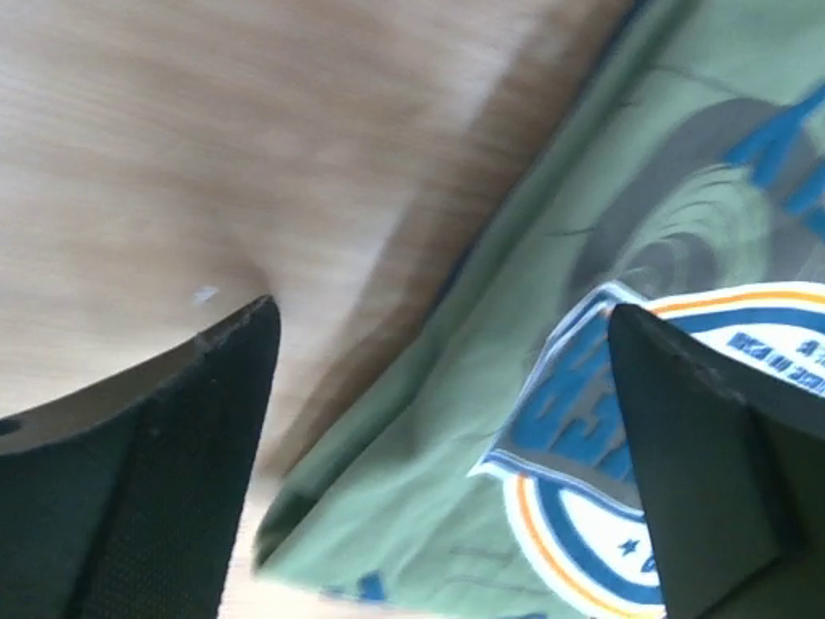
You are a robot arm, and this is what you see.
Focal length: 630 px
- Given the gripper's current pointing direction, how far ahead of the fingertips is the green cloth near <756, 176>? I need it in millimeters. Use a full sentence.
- Looking down the gripper's axis, the fingertips are behind the green cloth by 20 mm.
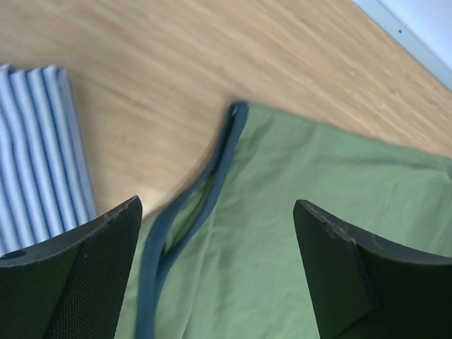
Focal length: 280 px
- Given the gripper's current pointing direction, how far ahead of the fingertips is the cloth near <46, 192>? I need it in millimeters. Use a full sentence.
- Looking down the gripper's axis, the fingertips are behind the cloth near <46, 192> by 45 mm.
